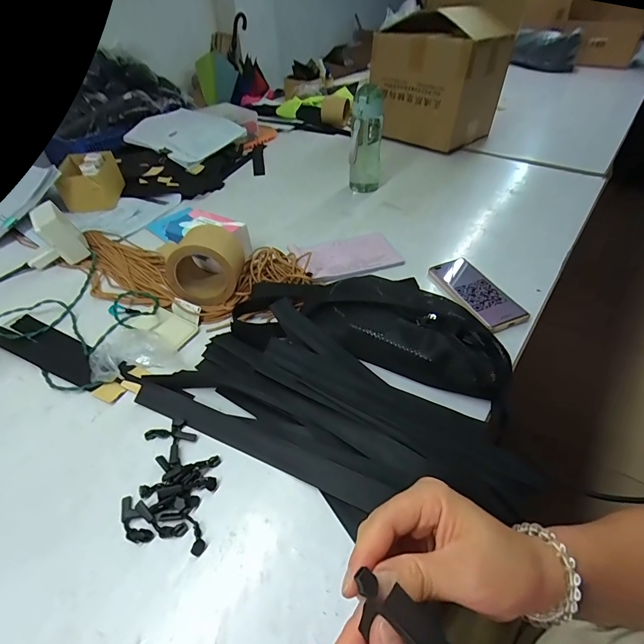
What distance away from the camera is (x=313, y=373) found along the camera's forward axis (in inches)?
18.68

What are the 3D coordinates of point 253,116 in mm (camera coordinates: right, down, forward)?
(-196, -589, 1038)

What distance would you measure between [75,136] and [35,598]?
6.233ft

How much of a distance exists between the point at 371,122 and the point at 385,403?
0.599m

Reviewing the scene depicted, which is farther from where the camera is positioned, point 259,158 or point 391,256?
point 259,158

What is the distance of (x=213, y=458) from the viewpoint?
0.406 metres

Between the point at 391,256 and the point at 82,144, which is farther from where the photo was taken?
the point at 82,144

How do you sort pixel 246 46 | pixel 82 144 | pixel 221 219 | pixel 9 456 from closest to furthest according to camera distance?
pixel 9 456, pixel 221 219, pixel 82 144, pixel 246 46

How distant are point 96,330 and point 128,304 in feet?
0.210

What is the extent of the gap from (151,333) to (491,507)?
46.0cm

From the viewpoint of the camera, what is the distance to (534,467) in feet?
1.322

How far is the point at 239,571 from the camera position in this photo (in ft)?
1.095

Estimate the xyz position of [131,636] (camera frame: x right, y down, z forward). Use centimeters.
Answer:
(-16.0, 26.3, 30.4)

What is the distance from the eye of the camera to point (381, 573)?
0.662 ft

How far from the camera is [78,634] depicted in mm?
305

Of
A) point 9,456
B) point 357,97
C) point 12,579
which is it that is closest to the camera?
point 12,579

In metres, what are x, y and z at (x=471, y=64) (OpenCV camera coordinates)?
(0.324, -0.556, 0.784)

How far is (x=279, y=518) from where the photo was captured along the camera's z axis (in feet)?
1.198

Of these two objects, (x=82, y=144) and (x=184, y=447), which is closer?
(x=184, y=447)

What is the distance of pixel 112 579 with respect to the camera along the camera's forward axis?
333 mm

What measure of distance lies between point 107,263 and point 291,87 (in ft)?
3.416

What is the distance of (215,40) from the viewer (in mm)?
2150

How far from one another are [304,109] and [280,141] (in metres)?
0.224
